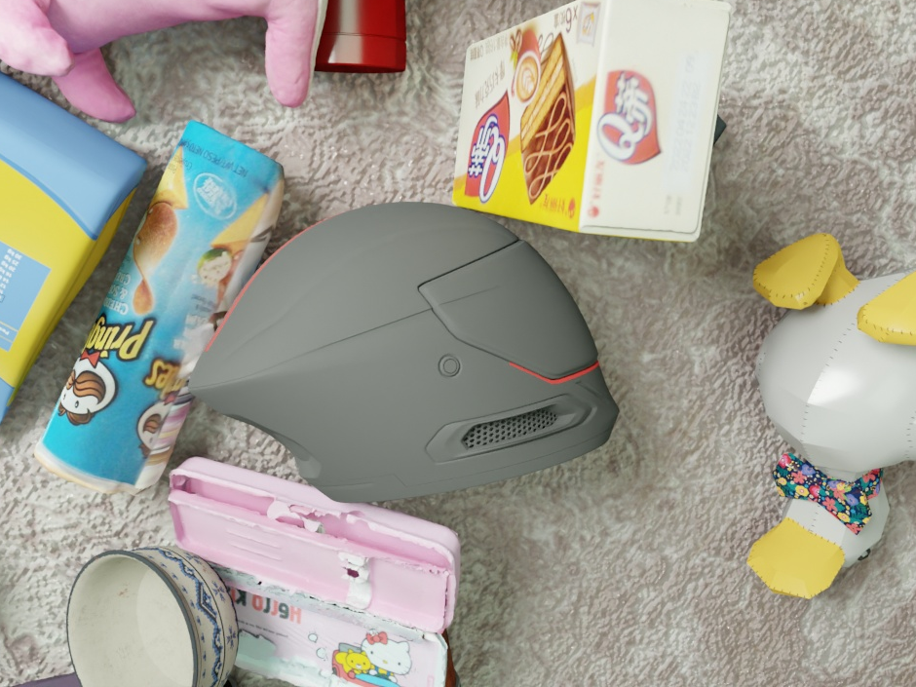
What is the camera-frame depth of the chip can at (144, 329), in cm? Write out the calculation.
Edge pixels: (245, 145), (87, 488)
Physical size parallel to the image plane ~ 23.6 cm
Size in pixels = sqrt((245 - 87)**2 + (488 - 145)**2) = 378 px
Focal length ~ 890 px
Depth = focal length * physical size / size in pixels = 890 * 23.6 / 378 = 55.6 cm
